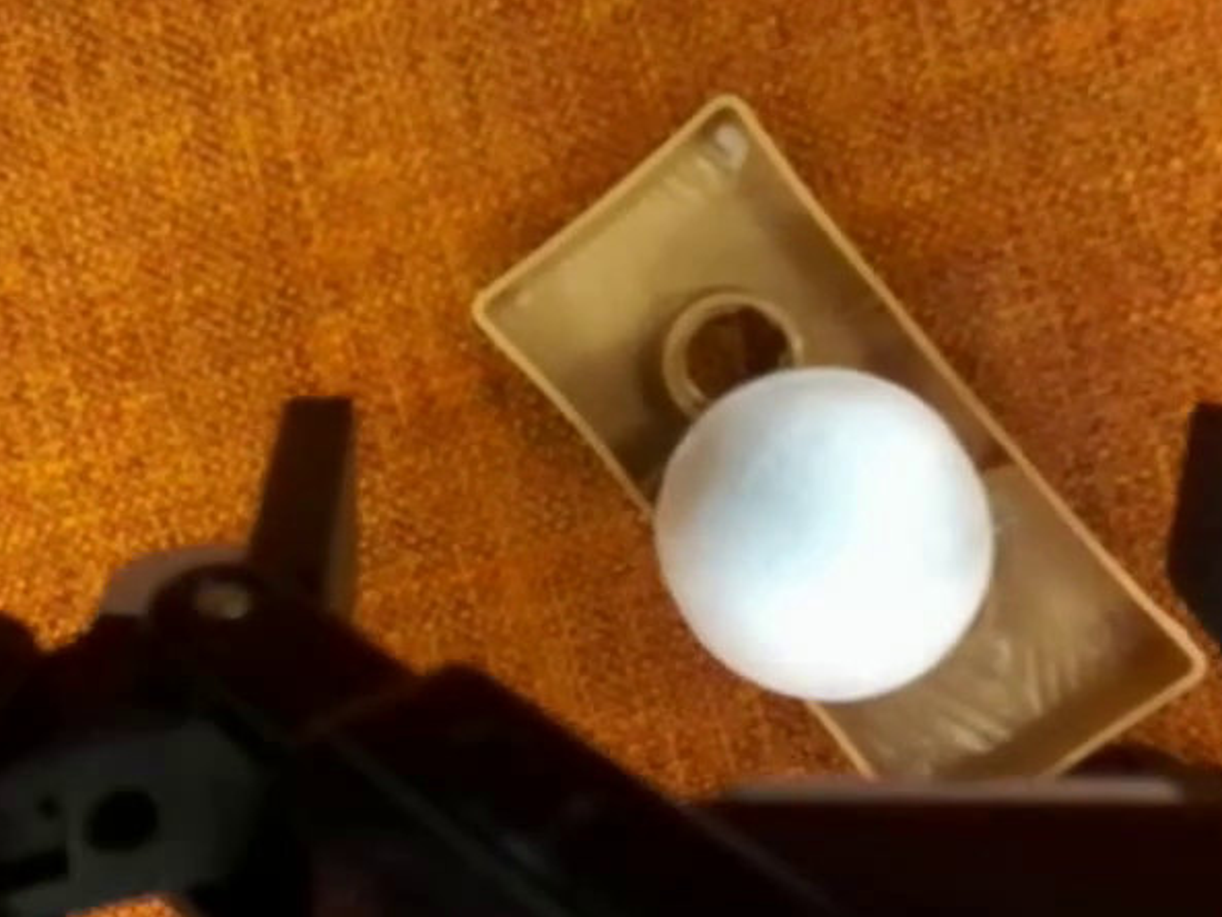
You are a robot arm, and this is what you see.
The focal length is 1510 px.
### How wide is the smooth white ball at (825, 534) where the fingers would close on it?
A grasp on the smooth white ball at (825, 534) requires a jaw opening of about 3.6 centimetres.

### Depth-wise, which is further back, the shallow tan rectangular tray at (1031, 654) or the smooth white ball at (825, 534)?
From the camera's viewpoint, the farther of the shallow tan rectangular tray at (1031, 654) and the smooth white ball at (825, 534) is the shallow tan rectangular tray.

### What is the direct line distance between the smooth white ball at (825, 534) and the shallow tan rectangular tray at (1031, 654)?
From the smooth white ball at (825, 534) to the shallow tan rectangular tray at (1031, 654) it is 4.6 centimetres.

